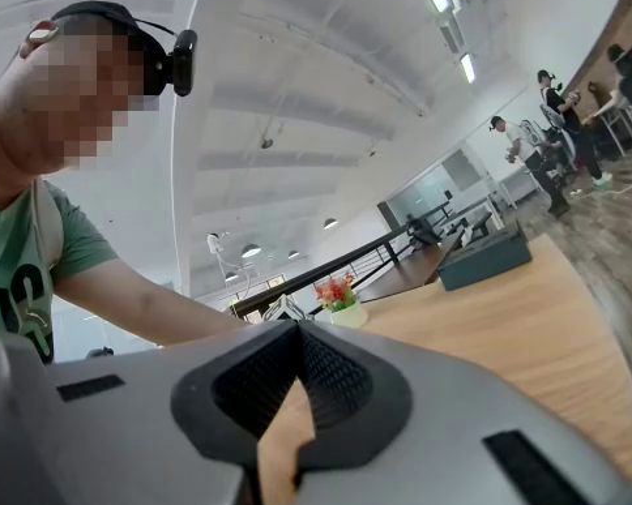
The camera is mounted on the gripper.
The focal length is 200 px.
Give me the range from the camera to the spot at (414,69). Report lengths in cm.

Roughly 270.6 cm.

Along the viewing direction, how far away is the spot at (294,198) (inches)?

Roughly 236.9 in.

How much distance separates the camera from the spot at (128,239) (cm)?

Roughly 380.2 cm.

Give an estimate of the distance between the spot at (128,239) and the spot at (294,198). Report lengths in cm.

Roughly 490.0 cm.

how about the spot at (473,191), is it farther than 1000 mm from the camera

Yes.

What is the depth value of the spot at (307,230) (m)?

Roughly 8.215 m.

